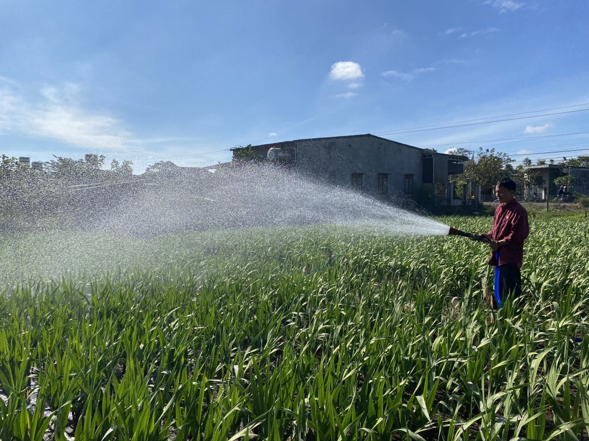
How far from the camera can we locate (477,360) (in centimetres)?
239

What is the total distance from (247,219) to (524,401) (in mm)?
16795

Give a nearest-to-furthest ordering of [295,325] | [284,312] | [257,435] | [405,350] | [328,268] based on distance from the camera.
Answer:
[257,435], [405,350], [295,325], [284,312], [328,268]

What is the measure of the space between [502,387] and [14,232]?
15377 mm

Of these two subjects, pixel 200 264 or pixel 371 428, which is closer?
pixel 371 428

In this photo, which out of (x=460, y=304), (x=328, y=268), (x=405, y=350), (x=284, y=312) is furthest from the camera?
(x=328, y=268)

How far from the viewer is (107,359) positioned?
2514 millimetres

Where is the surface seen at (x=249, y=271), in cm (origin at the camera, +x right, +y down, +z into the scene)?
(-62, 71, 530)

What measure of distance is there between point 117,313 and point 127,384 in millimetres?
1646

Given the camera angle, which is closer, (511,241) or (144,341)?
(144,341)

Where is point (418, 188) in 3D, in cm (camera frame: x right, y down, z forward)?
(953, -250, 2962)

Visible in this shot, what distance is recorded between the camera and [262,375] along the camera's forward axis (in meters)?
2.50

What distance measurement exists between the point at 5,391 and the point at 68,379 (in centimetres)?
43

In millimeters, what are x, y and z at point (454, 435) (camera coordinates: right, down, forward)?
(810, 1092, 1944)

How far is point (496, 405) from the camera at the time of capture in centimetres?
248

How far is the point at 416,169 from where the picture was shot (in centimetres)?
3053

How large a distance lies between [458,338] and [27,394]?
282 cm

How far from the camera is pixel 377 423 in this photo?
1.76 meters

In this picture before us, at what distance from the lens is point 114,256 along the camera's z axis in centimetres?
748

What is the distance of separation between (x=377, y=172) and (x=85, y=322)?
2532 centimetres

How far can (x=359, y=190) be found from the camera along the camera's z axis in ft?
83.4

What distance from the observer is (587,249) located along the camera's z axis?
7285mm

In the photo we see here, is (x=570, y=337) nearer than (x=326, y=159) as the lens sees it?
Yes
